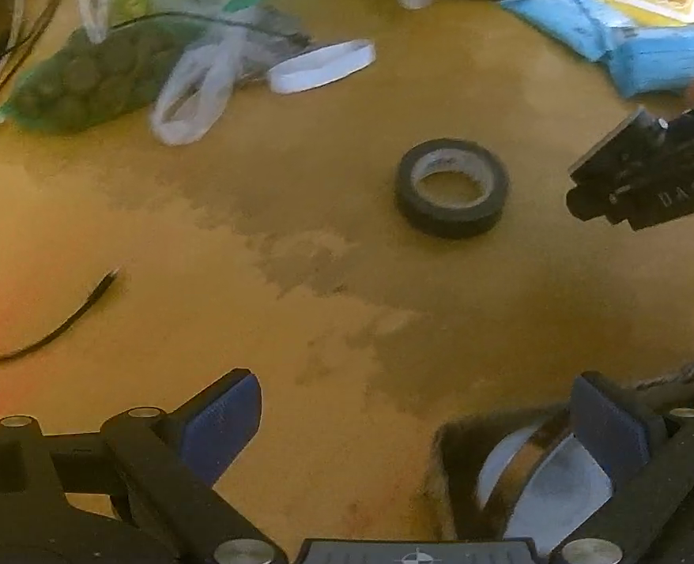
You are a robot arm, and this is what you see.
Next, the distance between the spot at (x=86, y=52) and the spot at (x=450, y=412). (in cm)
38.1 cm.
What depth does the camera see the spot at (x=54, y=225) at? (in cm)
37.8 cm.
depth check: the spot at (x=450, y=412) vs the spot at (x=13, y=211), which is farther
The spot at (x=13, y=211).
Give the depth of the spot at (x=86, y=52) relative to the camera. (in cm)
41.4 cm.
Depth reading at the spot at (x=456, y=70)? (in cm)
45.7 cm.
